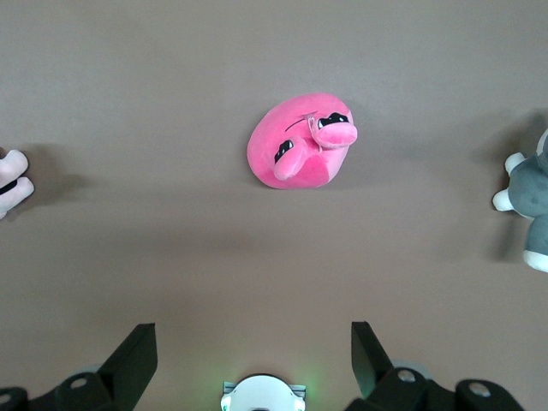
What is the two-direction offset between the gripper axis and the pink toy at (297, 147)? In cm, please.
Right 4.1 cm / up 10.5 cm

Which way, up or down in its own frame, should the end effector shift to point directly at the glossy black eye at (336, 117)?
Up

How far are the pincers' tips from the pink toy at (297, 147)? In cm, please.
30.0 cm

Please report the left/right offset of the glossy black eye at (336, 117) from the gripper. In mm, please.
Right 93 mm

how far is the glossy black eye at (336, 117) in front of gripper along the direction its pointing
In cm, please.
29.5 cm

